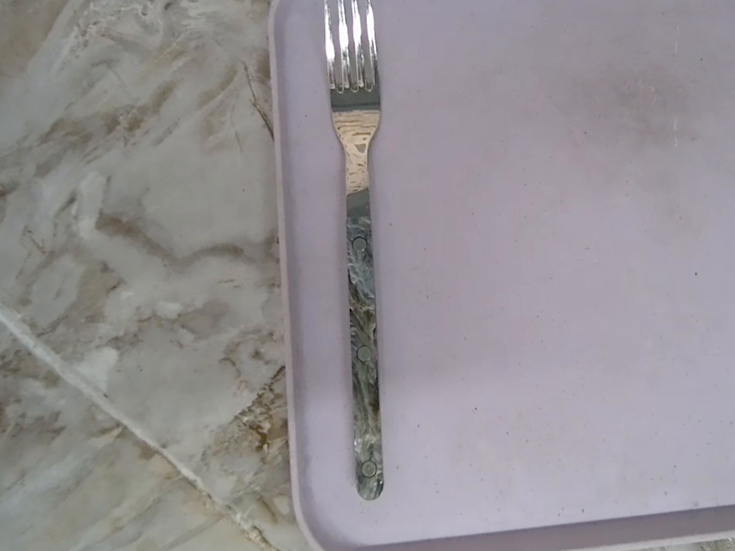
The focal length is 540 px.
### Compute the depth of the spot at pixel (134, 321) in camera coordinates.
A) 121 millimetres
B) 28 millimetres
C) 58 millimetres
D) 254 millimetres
D) 254 millimetres

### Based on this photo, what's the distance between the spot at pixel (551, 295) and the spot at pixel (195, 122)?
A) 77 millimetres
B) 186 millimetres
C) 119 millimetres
B) 186 millimetres

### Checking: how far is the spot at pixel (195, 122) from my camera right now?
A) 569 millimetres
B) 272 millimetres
B) 272 millimetres

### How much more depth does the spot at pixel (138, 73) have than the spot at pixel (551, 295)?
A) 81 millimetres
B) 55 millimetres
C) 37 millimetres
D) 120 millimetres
C) 37 millimetres

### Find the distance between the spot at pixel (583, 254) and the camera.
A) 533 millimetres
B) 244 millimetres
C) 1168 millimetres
B) 244 millimetres

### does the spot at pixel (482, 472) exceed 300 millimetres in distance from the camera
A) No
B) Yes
A) No

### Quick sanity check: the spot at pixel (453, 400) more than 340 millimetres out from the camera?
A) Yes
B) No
B) No

